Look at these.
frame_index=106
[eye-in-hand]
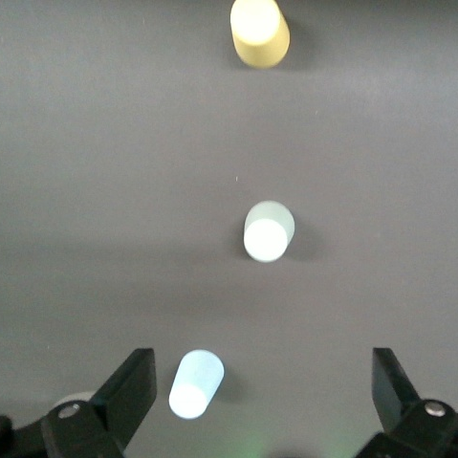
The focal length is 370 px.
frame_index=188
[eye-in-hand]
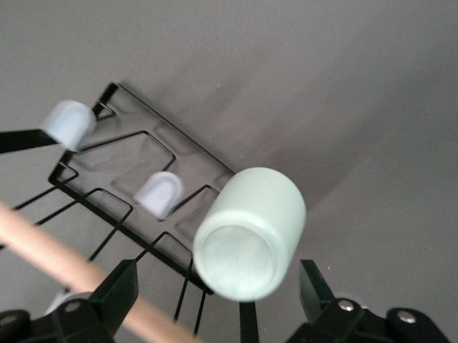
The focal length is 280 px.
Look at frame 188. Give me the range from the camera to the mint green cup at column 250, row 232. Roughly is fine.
Approx. 15 centimetres.
